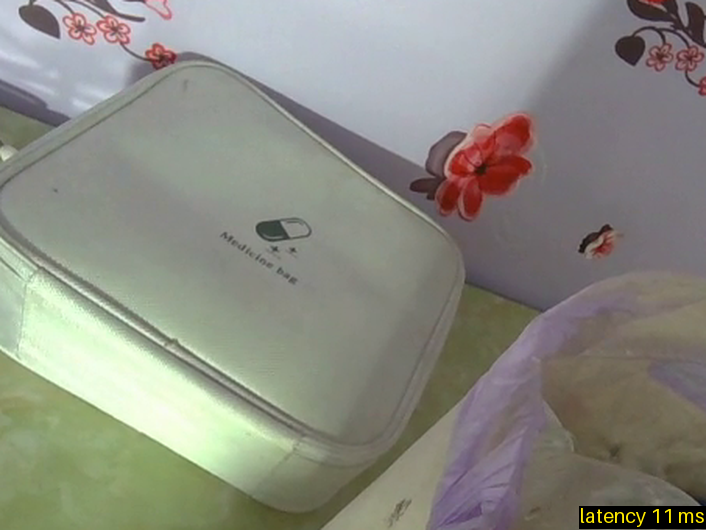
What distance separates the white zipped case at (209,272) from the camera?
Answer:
Looks like 34.8cm.
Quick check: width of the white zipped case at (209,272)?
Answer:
Looks like 25.9cm.
